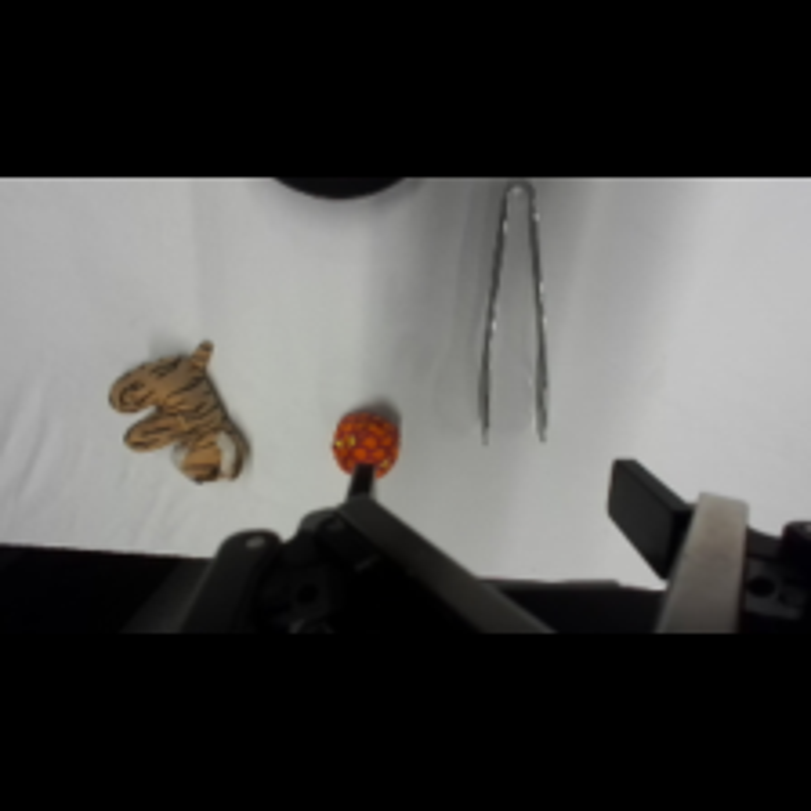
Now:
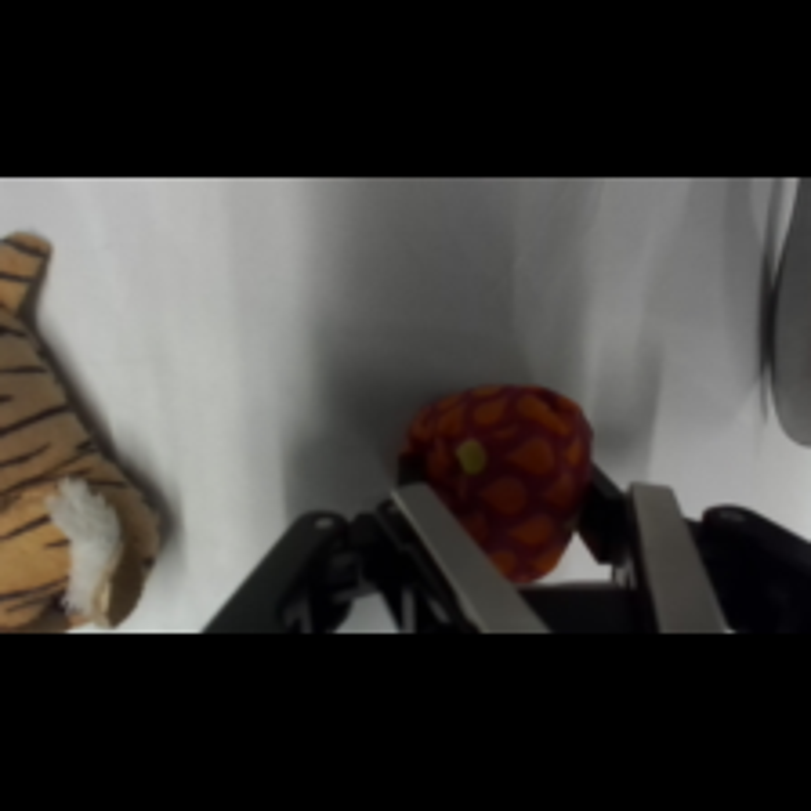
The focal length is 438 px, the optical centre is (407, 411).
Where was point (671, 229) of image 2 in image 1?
[440, 359]
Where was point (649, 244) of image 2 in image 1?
[432, 363]
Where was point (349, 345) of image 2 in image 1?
[317, 389]
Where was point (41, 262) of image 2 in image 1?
[209, 352]
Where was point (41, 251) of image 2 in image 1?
[209, 348]
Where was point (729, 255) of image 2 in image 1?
[464, 369]
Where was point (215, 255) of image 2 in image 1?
[270, 354]
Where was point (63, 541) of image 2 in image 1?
[218, 450]
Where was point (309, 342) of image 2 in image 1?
[303, 386]
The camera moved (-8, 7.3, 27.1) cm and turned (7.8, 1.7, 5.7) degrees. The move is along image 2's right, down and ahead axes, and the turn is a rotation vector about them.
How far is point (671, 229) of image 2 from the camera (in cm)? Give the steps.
Match in image 1: (440, 359)
Lens distortion: small
Without the rotation = (440, 359) rotated by (-7.8, -1.7, -5.7) degrees = (424, 416)
Parallax in x = 424 − 671 = -247 px
Pixels from centre = 424 − 407 = 17 px
Depth = (focal length × move right − pixels from centre × move ahead) / parallax = (438 × (-8) − 17 × 27.1) / (-247) = (-3504 − 460.7) / (-247) = -3964.7 / (-247) = 16.1 cm
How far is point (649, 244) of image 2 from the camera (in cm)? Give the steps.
Match in image 1: (432, 363)
Lens distortion: small
Without the rotation = (432, 363) rotated by (-7.8, -1.7, -5.7) degrees = (417, 421)
Parallax in x = 417 − 649 = -232 px
Pixels from centre = 417 − 407 = 10 px
Depth = (focal length × move right − pixels from centre × move ahead) / parallax = (438 × (-8) − 10 × 27.1) / (-232) = (-3504 − 271) / (-232) = -3775 / (-232) = 16.3 cm
